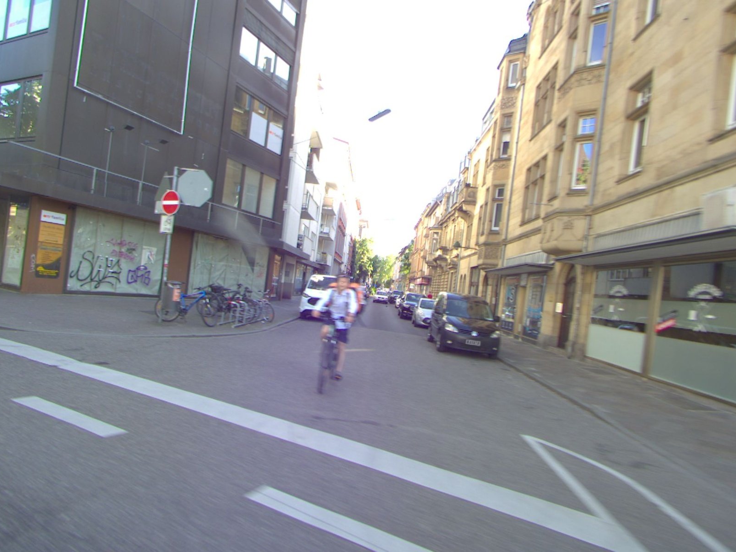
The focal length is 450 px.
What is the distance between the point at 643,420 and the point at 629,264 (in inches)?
232

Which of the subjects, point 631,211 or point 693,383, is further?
point 631,211

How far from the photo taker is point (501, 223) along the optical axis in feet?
82.7

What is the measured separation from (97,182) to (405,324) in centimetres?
1689

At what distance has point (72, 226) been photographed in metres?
13.6

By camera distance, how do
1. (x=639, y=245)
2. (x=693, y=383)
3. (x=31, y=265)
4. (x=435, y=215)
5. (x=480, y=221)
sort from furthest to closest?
(x=435, y=215) → (x=480, y=221) → (x=31, y=265) → (x=639, y=245) → (x=693, y=383)

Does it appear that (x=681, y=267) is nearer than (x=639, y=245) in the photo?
Yes

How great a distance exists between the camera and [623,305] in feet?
39.8

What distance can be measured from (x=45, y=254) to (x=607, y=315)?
16369 mm

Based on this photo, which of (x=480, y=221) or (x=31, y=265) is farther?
(x=480, y=221)

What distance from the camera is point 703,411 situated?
27.5 ft

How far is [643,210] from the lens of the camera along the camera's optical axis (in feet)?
39.1

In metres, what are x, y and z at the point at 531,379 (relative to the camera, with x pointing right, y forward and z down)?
(3.82, 10.86, 2.34)

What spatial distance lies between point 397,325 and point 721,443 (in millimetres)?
17707

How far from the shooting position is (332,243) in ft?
169

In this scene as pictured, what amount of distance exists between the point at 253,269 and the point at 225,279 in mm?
2491

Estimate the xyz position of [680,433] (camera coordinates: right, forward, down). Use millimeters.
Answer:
(4583, 6899, 2239)

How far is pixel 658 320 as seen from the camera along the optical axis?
35.1ft

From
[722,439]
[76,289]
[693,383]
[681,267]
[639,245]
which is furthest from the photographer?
[76,289]

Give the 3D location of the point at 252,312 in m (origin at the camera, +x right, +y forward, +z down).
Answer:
(-3.64, 13.99, 1.09)

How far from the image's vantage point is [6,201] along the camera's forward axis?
14420mm

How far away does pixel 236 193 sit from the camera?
24.0m

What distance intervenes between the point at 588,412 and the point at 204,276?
1539 centimetres
